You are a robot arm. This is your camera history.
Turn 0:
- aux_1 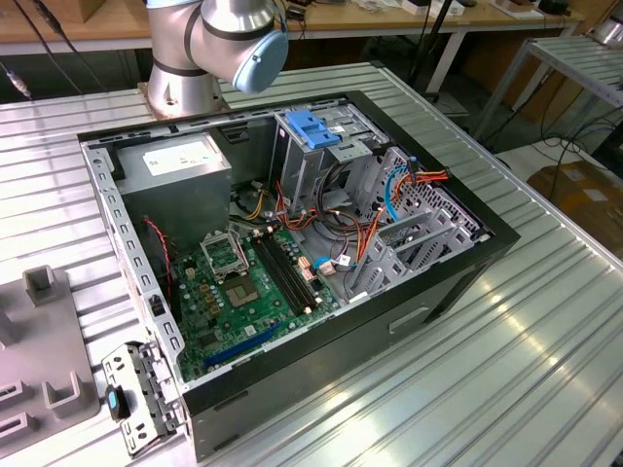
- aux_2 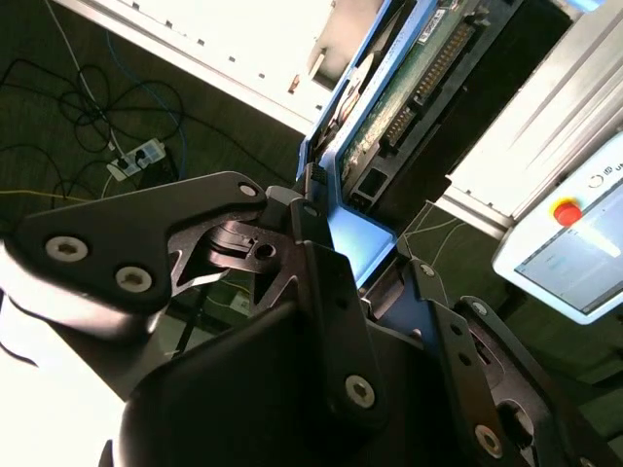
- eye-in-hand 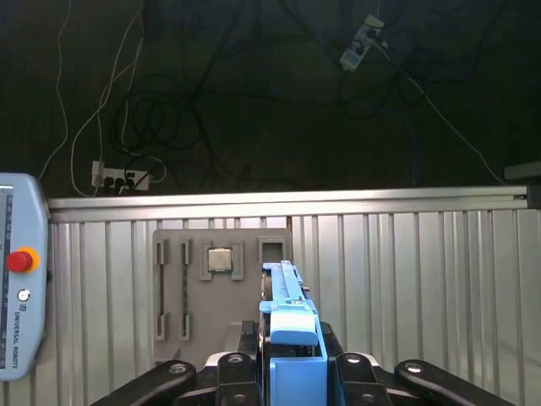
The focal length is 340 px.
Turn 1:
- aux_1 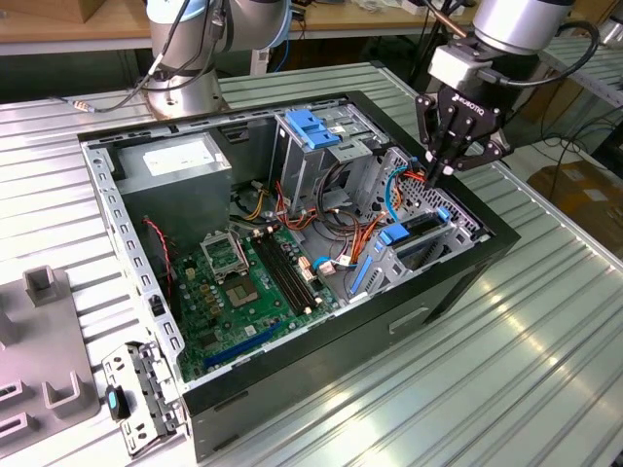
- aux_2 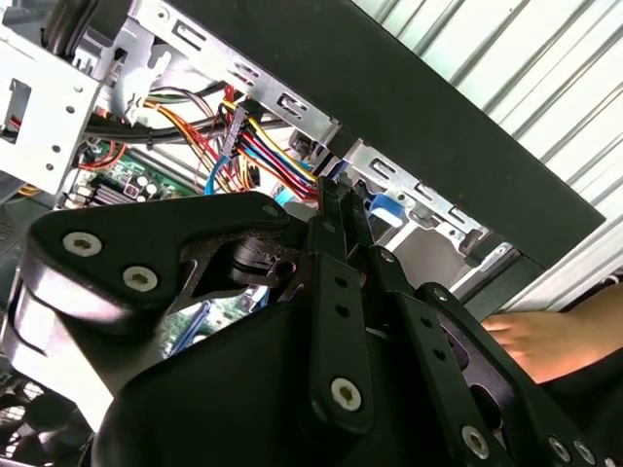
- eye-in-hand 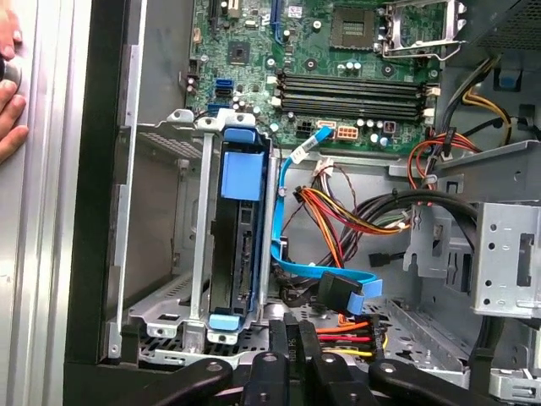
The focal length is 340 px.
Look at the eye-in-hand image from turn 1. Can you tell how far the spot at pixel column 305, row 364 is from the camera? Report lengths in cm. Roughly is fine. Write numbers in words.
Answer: Eleven centimetres
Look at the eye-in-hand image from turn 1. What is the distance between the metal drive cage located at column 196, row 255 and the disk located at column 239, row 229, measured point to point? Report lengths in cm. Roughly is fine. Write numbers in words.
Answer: Three centimetres
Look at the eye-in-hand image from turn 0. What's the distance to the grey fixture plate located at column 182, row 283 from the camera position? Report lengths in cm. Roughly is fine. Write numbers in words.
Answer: Forty-nine centimetres
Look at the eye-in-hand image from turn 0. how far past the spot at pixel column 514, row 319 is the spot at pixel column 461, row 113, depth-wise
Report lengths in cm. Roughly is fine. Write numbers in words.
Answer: Eighty-six centimetres
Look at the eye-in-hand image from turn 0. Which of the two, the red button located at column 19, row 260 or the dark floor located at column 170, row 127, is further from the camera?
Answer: The dark floor
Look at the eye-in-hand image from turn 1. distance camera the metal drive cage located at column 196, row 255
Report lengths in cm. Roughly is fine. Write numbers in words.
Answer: Nineteen centimetres
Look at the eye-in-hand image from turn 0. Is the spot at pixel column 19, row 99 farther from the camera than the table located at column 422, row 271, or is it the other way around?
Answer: The spot at pixel column 19, row 99
